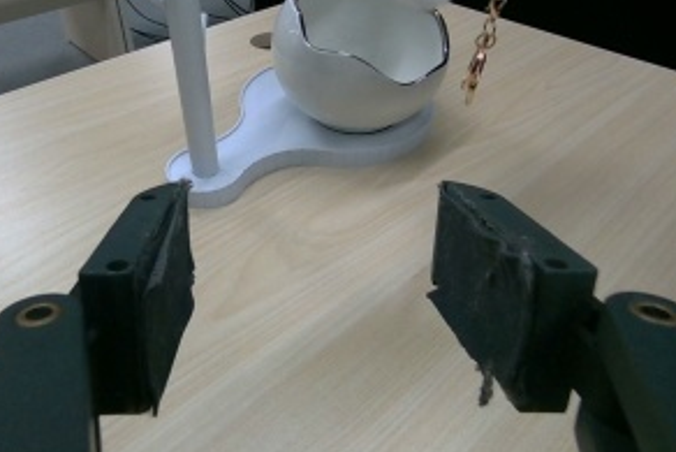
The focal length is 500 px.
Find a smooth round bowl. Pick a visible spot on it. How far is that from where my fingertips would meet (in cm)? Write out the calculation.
Where the fingertips would meet: pixel (316, 216), depth ~ 11.4 cm
Smooth round bowl: pixel (353, 68), depth ~ 33.5 cm
Forward = object depth - fingertip depth = 33.5 - 11.4 = 22.1 cm
Right of the fingertips ~ 4.3 cm
Down from the fingertips ~ -8.4 cm
Straight-line distance = sqrt(forward**2 + right**2 + down**2) = sqrt(22.1**2 + 4.3**2 + (-8.4)**2) = 24.0 cm
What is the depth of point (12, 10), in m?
1.469
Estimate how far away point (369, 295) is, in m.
0.291
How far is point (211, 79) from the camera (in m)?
0.504
